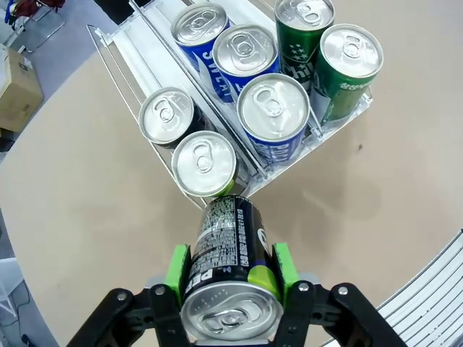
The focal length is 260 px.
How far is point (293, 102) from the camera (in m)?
0.178
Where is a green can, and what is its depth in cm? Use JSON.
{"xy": [351, 57], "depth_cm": 17.2}
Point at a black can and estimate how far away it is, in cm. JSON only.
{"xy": [171, 116], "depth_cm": 21.0}
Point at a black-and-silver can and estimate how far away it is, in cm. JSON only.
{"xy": [207, 168], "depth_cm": 20.0}
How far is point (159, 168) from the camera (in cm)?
34.4
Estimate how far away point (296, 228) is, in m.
0.303
